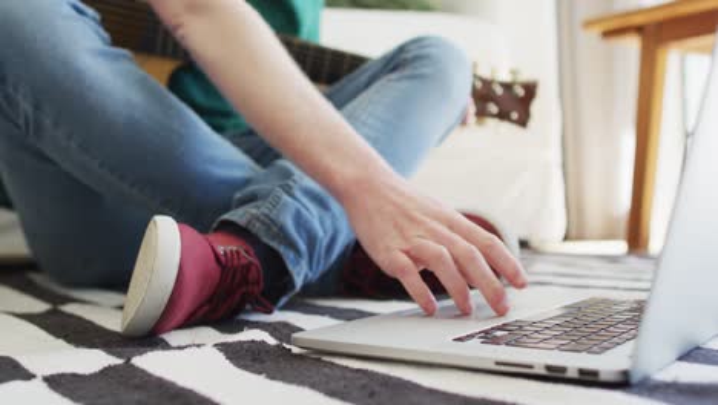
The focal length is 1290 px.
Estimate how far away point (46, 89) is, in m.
1.32
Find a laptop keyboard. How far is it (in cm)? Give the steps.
Pixel: (569, 327)
Edges: (454, 341), (640, 319)
Size in pixels = √((640 - 454)² + (341 - 319)²) = 187 px
Real size ≈ 15.7 cm
Depth = focal length × real size / size in pixels = 1290 × 15.7 / 187 = 108.3 cm
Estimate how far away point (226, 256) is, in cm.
123.4
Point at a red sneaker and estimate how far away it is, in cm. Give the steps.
Pixel: (391, 287)
Edges: (341, 287), (511, 233)
Size in pixels = √((511 - 341)² + (287 - 233)²) = 178 px
Real size ≈ 20.3 cm
Depth = focal length × real size / size in pixels = 1290 × 20.3 / 178 = 147.1 cm
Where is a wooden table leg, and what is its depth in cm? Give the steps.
Pixel: (646, 137)
Edges: (638, 250), (655, 26)
Size in pixels = √((655 - 638)² + (250 - 26)²) = 225 px
Real size ≈ 47.9 cm
Depth = focal length × real size / size in pixels = 1290 × 47.9 / 225 = 274.6 cm
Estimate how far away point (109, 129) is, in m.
1.32
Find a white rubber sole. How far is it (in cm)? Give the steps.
Pixel: (152, 276)
Edges: (135, 336), (169, 217)
Size in pixels = √((169 - 135)² + (336 - 217)²) = 124 px
Real size ≈ 11.0 cm
Depth = focal length × real size / size in pixels = 1290 × 11.0 / 124 = 114.4 cm
